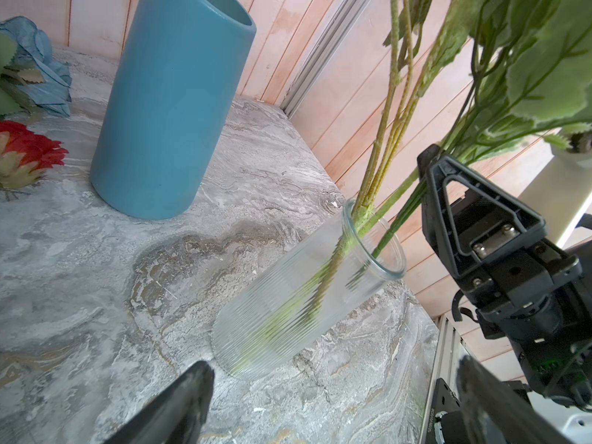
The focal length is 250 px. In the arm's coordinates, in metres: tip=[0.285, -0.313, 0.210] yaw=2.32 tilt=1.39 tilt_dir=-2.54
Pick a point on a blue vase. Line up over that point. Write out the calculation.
Blue vase: at (169, 111)
Going straight down, the gripper lands: below the picture
Gap right in the picture ~ -0.127 m
Gap up in the picture ~ 0.178 m
Picture right, in the arm's axes = (cos(yaw), sin(yaw)) = (cos(2.32), sin(2.32)) = (-0.681, 0.732)
Picture up, in the arm's axes = (-sin(yaw), cos(yaw)) = (-0.732, -0.681)
Move = gap right * picture right + gap up * picture up = -0.127 * (-0.681, 0.732) + 0.178 * (-0.732, -0.681) = (-0.044, -0.214) m
Target = tip + move = (0.285, -0.313) + (-0.044, -0.214) = (0.241, -0.527) m
Distance to move = sqrt((-0.044)**2 + (-0.214)**2) = 0.218 m
Lined up before moving (within 0.02 m)? 0.218 >= 0.02, so no
